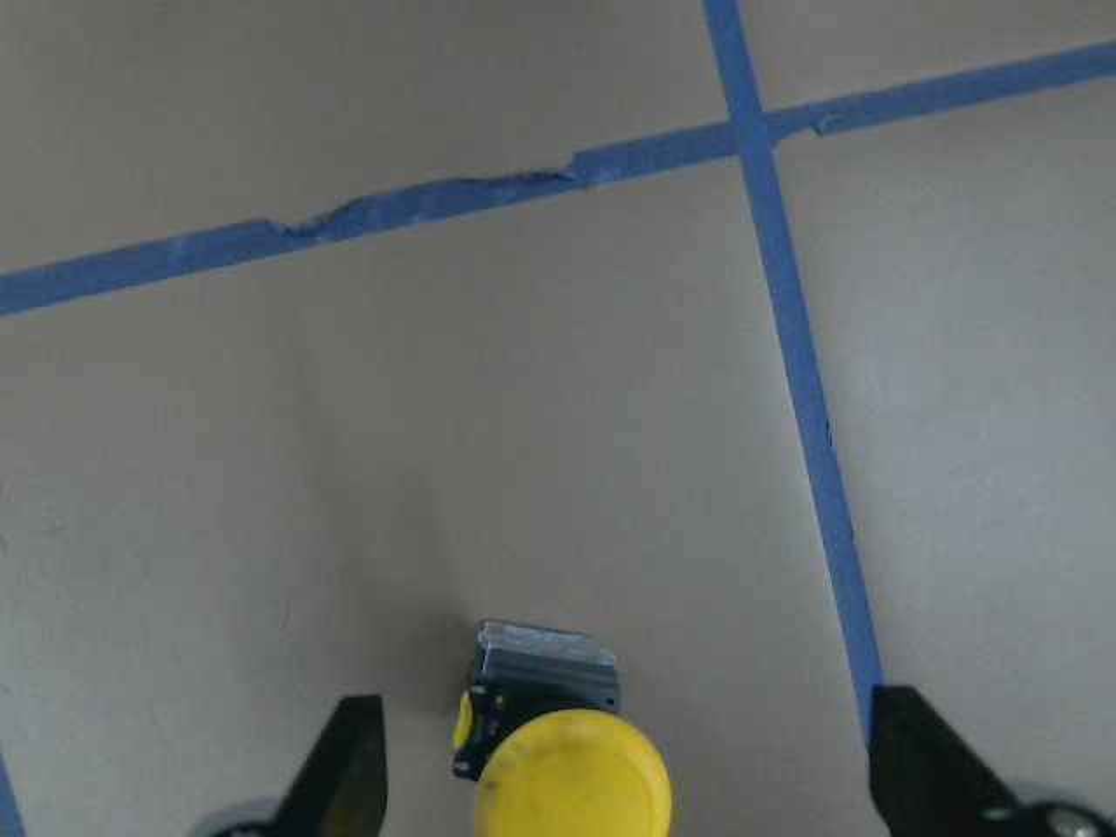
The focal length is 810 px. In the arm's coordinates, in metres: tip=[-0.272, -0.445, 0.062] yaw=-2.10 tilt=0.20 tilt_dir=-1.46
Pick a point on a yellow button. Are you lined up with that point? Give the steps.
Yellow button: pixel (567, 771)
Spot straight below the gripper: (621, 712)
Error right in the image: about -0.013 m
Error up in the image: about -0.006 m
Image right, in the arm's axes = (cos(yaw), sin(yaw)) = (cos(-2.10), sin(-2.10)) = (-0.505, -0.863)
Image up, in the arm's axes = (-sin(yaw), cos(yaw)) = (0.863, -0.505)
Move = error right * image right + error up * image up = -0.013 * (-0.505, -0.863) + (-0.006) * (0.863, -0.505) = (0.001, 0.014) m
Target = tip + move = (-0.272, -0.445) + (0.001, 0.014) = (-0.271, -0.431) m
Distance to move = sqrt(0.001^2 + 0.014^2) = 0.014 m
Lined up (within 0.02 m)? 0.014 < 0.02, so yes
